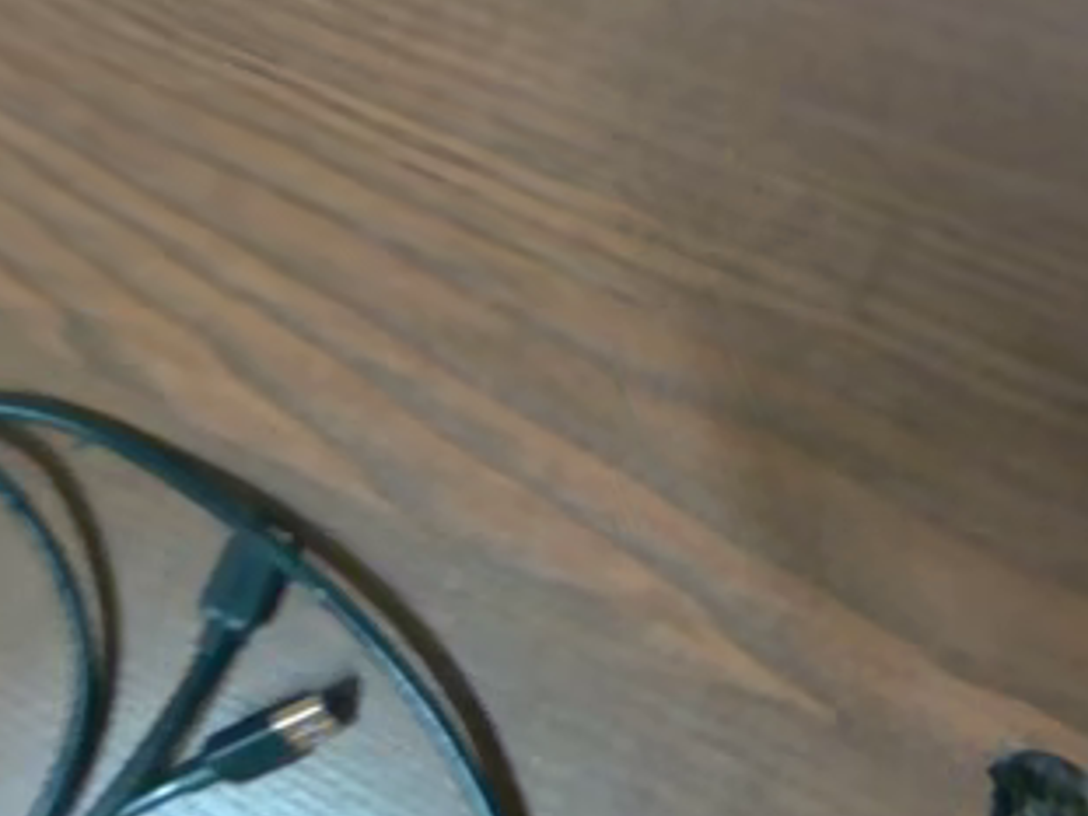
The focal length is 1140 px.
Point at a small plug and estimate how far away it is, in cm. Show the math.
Location: (267, 740)
Edge pixels: (208, 766), (356, 702)
Size in the image = sqrt((356 - 208)**2 + (766 - 702)**2) = 161 px
Physical size ~ 3.8 cm
Depth = focal length * physical size / size in the image = 1140 * 3.8 / 161 = 26.9 cm
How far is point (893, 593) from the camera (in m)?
0.245
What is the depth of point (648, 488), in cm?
26.0
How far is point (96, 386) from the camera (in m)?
0.295
